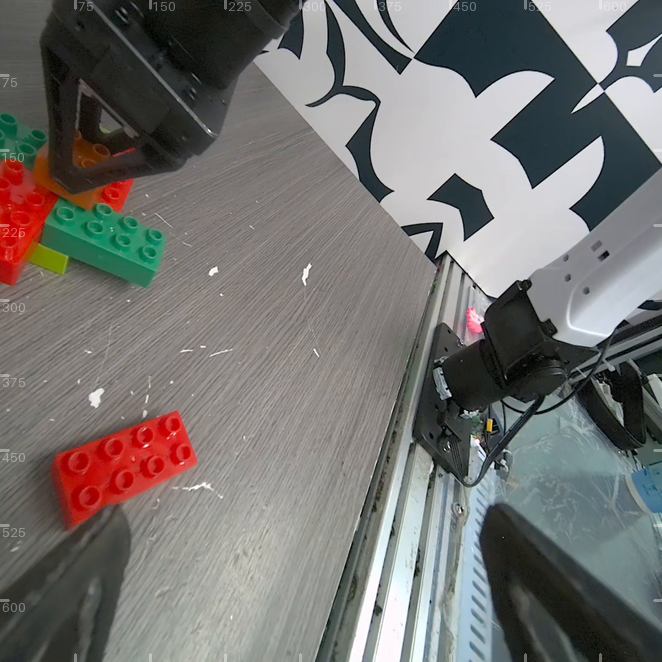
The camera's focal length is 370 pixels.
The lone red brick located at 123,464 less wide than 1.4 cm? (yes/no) no
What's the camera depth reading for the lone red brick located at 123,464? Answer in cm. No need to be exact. The lone red brick located at 123,464 sits about 19 cm away.
